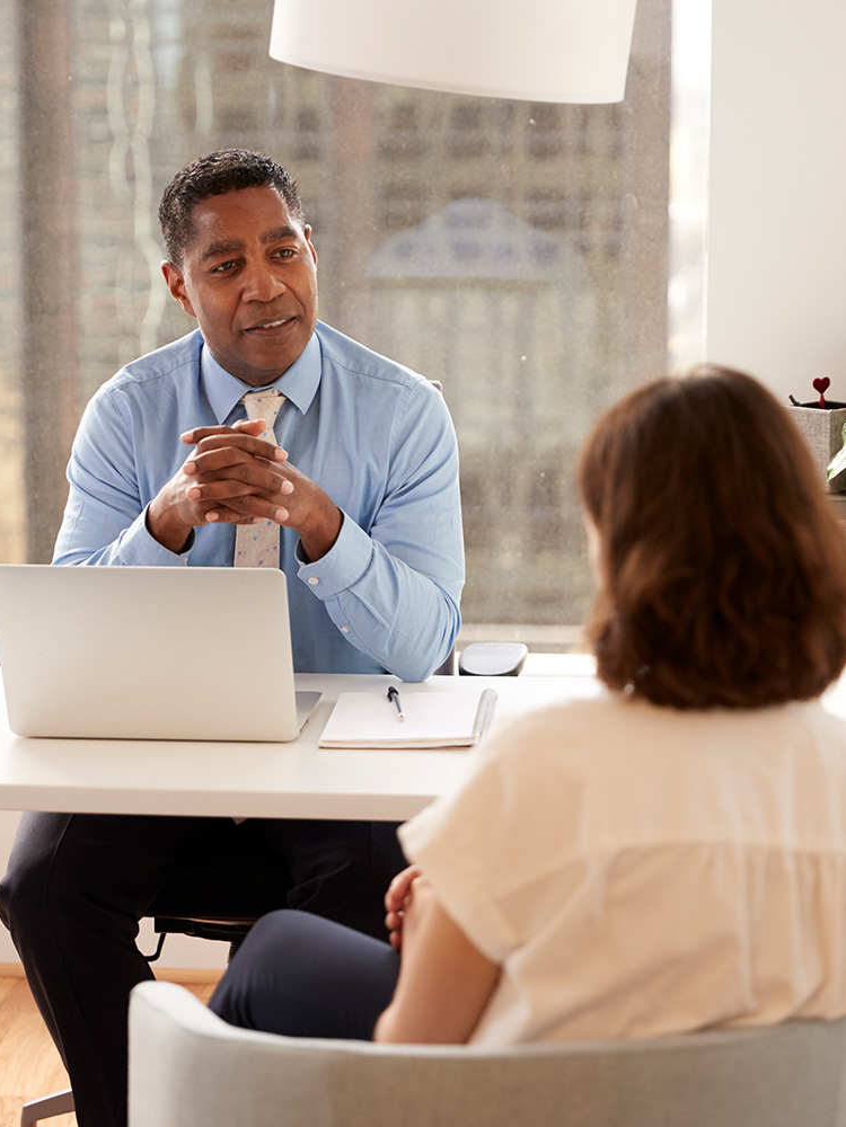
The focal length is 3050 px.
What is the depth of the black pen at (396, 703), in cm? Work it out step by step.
Edge pixels: (387, 688), (405, 719)
Real size across the line of sight ≈ 4.2 cm
Size in the image = √((405 - 387)² + (719 - 688)²) = 36 px
Distance from the camera = focal length · real size / size in the image = 3050 · 4.2 / 36 = 355.8 cm
